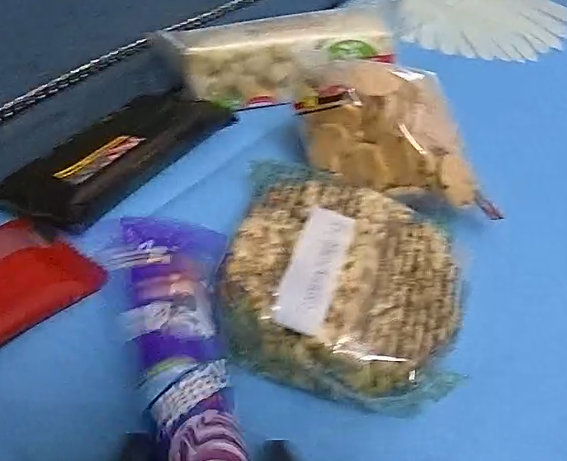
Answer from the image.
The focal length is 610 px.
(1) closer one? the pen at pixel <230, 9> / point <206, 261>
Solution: This image doesn't seem to have a pen in it.
